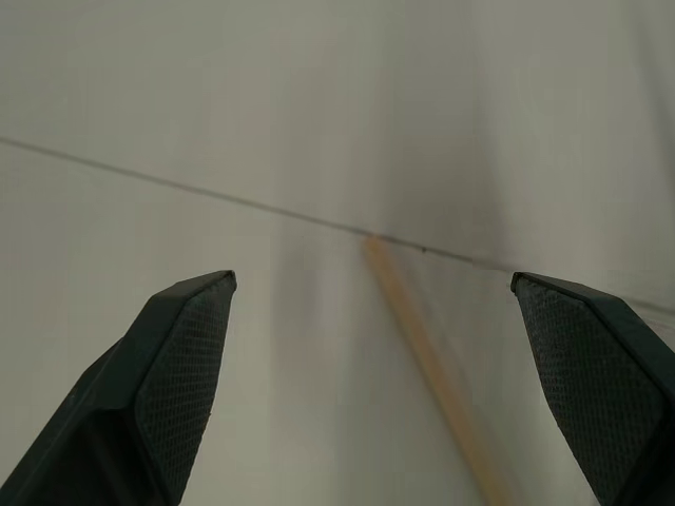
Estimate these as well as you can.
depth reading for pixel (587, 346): 3 inches.
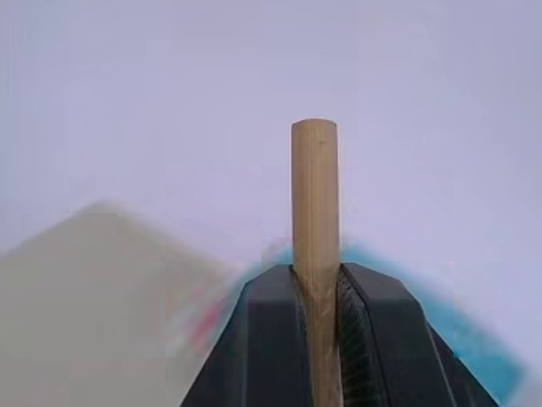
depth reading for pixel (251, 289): 3 inches.
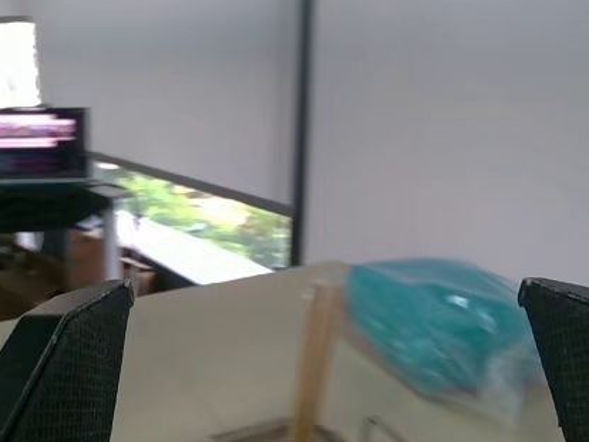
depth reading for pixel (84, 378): 3 inches.
